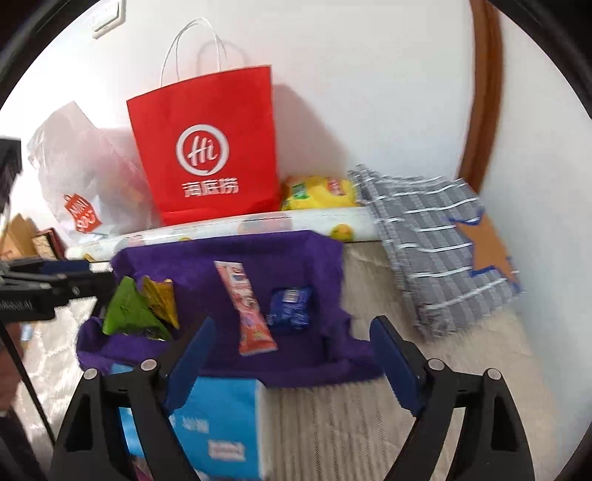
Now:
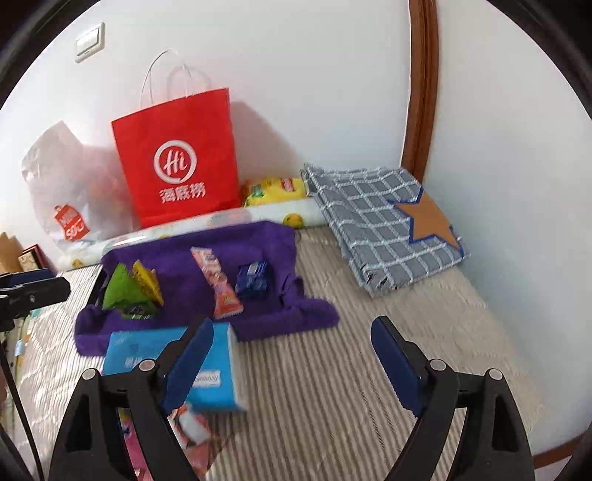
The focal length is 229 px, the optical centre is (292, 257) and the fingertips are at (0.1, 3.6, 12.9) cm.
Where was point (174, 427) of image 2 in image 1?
out of view
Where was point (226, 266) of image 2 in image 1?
[258, 289]
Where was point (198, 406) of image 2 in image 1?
[216, 475]
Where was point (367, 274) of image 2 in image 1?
[426, 314]
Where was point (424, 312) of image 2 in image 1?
[477, 360]
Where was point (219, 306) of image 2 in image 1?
[247, 342]
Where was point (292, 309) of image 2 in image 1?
[336, 353]
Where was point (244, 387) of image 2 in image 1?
[269, 449]
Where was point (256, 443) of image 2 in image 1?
out of view
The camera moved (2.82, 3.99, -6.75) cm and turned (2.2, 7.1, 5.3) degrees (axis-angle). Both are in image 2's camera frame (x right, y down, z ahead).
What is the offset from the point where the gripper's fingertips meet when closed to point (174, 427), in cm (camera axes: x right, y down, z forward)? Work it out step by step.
Same point in image 1: out of view, so can't triangulate
Depth by eye ≈ 12.5 cm
Right of the camera ≈ -9.3 cm
Down from the camera ≈ 13.5 cm
Offset = (right, down, depth) - fingertips = (-9.3, 13.5, 12.5) - (0.1, 3.6, 12.9) = (-9.4, 9.9, -0.4) cm
Between the fingers? no
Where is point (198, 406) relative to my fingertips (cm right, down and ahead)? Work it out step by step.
Same point in image 1: (216, 475)
Lens distortion: too large to triangulate
Depth by eye ≈ 16.1 cm
Right of the camera ≈ -8.5 cm
Down from the camera ≈ 13.5 cm
Offset = (right, down, depth) - fingertips = (-8.5, 13.5, 16.1) - (0.1, 3.6, 12.9) = (-8.6, 9.9, 3.2) cm
Between the fingers? no
